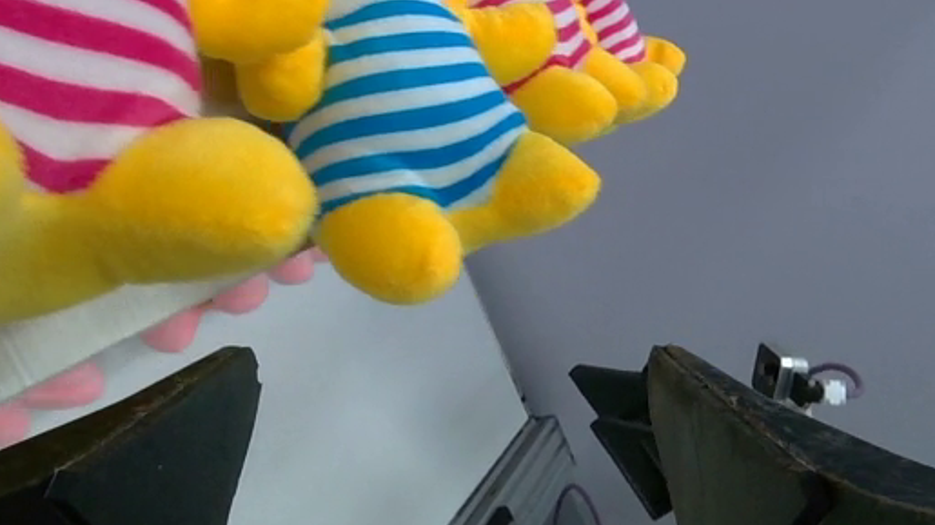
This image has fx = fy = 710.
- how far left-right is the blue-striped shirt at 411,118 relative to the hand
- Left 1.4 centimeters
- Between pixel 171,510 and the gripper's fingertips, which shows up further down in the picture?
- Pixel 171,510
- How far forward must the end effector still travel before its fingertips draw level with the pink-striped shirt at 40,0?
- Approx. 2.8 centimeters
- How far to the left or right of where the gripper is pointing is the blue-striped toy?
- Left 1.0 centimeters
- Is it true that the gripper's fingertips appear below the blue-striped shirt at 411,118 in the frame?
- Yes
